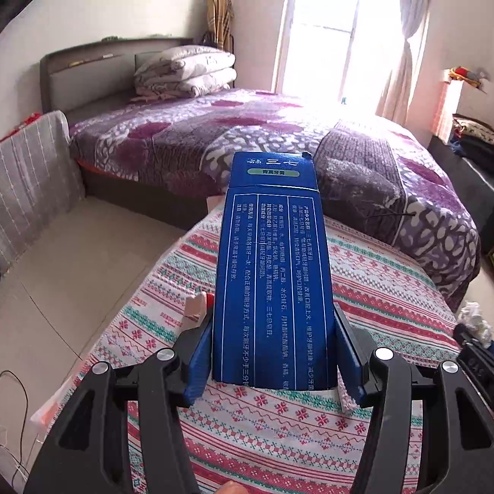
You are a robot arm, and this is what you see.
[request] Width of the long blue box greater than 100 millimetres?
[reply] no
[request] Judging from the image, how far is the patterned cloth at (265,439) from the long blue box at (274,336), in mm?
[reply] ~223 millimetres
